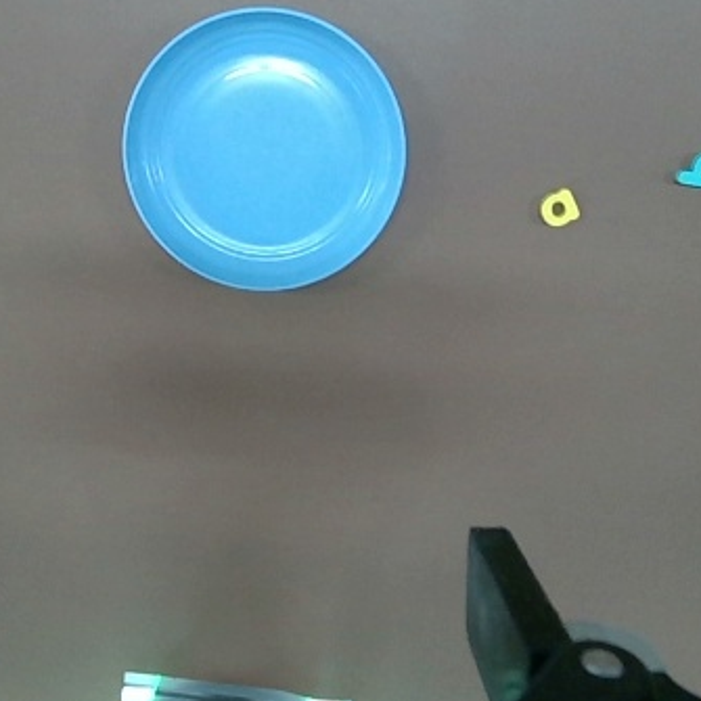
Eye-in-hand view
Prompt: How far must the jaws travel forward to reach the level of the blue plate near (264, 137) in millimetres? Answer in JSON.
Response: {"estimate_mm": 430}

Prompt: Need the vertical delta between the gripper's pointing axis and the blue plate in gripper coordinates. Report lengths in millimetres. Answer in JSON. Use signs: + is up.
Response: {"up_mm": 98}

